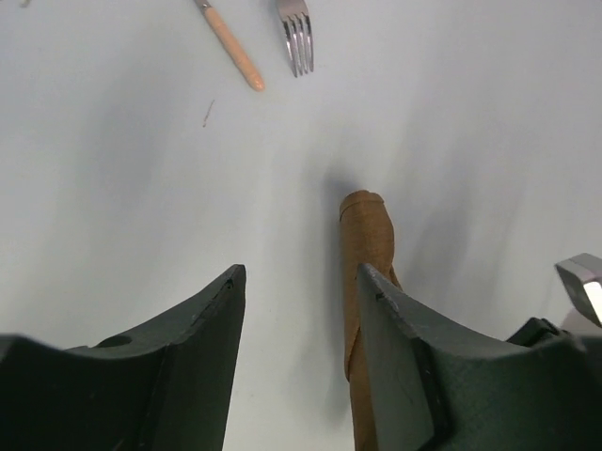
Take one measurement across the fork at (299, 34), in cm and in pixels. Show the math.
Real span ~ 2.4 cm
Edges: (286, 38), (312, 32)
Span in the image = sqrt((312 - 286)**2 + (38 - 32)**2) = 27 px
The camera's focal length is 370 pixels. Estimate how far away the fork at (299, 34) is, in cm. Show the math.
Distance = focal length * real span / span in the image = 370 * 2.4 / 27 = 32.9 cm
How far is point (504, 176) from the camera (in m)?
0.43
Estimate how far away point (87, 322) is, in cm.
27.6
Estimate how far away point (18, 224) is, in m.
0.26
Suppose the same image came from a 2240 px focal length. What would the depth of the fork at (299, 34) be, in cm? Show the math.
Distance = focal length * real span / span in the image = 2240 * 2.4 / 27 = 199.1 cm
